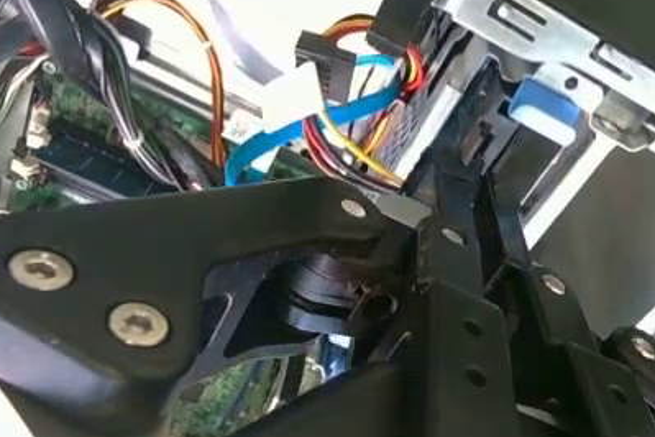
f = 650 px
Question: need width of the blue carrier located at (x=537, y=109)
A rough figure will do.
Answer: 11 mm

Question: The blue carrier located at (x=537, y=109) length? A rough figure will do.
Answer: 18 mm

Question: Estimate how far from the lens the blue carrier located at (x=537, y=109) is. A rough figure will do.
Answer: 152 mm

